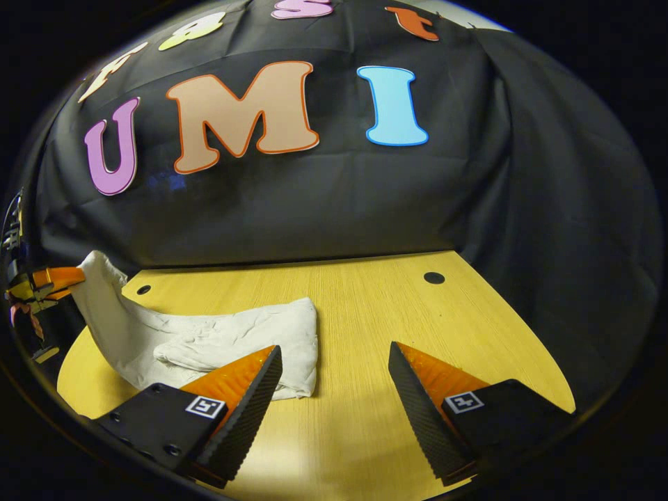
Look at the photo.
Looking through the camera, the black cloth wall near x=339, y=201 is about 56.3cm away.
Looking through the camera, the pale trousers near x=214, y=341 is about 36.5cm away.
Looking through the camera, the wooden table near x=374, y=312 is about 46.2cm away.
Looking through the camera, the spot at x=188, y=336 is about 36.7cm away.
Looking through the camera, the spot at x=481, y=154 is about 49.5cm away.
Looking through the camera, the spot at x=285, y=184 is about 53.0cm away.
